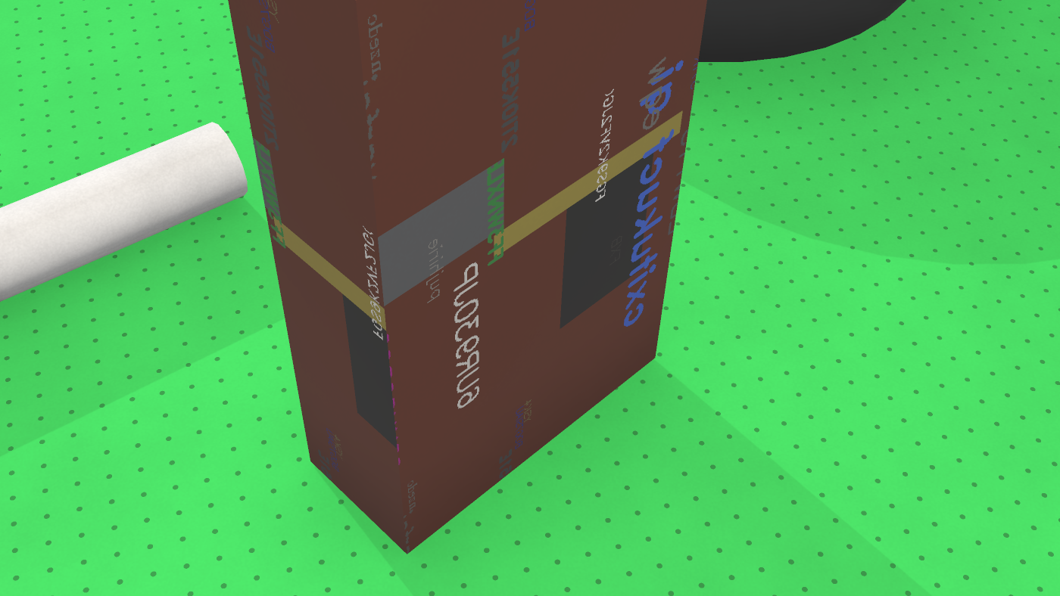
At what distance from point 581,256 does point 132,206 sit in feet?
0.501

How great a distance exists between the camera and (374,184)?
0.780ft

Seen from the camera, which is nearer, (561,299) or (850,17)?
(561,299)

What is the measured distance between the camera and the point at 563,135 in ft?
0.902

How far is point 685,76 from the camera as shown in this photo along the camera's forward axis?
298mm

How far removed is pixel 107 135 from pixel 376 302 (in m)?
0.216

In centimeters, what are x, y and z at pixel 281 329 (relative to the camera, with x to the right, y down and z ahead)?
(-7.3, 0.9, 38.3)

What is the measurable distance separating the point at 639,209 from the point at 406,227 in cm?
8.4

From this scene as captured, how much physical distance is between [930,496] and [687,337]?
0.082 meters

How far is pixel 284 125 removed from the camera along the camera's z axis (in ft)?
0.827

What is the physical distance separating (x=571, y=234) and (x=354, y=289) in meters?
0.058

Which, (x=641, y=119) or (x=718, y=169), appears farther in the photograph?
(x=718, y=169)

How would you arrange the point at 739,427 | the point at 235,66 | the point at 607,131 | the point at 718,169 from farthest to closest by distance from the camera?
the point at 235,66 > the point at 718,169 > the point at 739,427 > the point at 607,131

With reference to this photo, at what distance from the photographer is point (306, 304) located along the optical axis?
29.3 centimetres

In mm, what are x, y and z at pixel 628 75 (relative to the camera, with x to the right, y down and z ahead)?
(21, -48, 280)

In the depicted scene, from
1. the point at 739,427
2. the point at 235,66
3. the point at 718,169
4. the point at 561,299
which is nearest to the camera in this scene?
the point at 561,299

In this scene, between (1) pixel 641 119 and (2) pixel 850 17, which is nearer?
(1) pixel 641 119

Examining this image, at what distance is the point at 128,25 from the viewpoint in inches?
18.93

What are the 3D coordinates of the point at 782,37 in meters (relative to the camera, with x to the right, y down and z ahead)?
(0.089, -0.092, 0.458)

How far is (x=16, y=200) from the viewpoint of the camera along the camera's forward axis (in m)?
0.417

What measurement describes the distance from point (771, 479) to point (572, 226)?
10.0 cm

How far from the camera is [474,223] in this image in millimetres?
269

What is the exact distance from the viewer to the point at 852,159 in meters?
0.439
